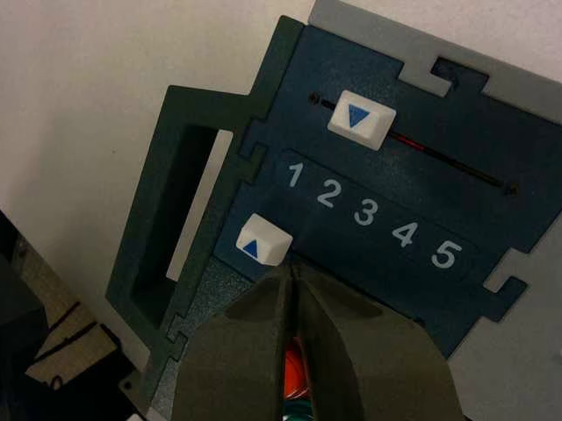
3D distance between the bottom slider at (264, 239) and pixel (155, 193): 6 cm
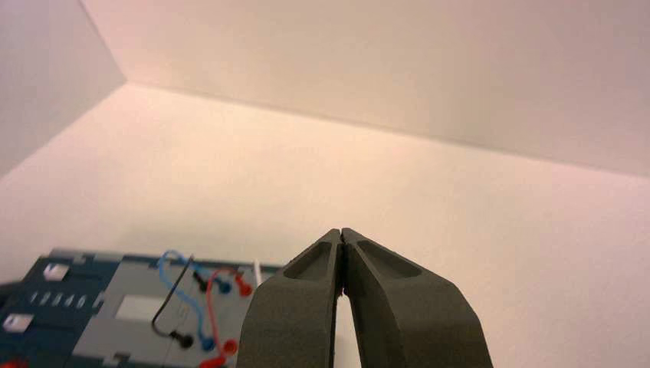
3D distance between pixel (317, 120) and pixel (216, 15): 26 cm
